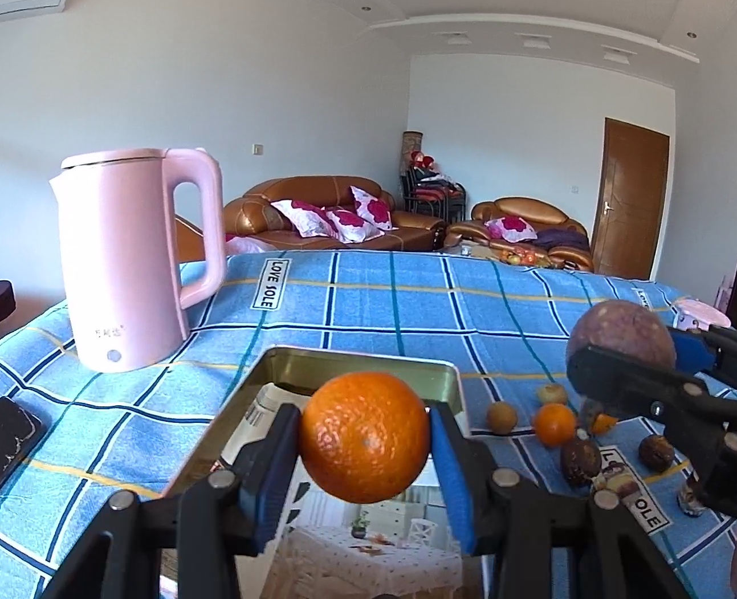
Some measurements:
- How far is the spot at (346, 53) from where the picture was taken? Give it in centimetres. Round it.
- 303 cm
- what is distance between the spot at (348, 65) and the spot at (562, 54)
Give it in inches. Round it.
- 100 in
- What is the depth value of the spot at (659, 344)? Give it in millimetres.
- 93 mm
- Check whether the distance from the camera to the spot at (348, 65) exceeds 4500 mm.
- no
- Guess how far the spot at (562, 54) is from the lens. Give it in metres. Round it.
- 2.90 m
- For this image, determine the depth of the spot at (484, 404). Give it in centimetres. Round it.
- 28 cm
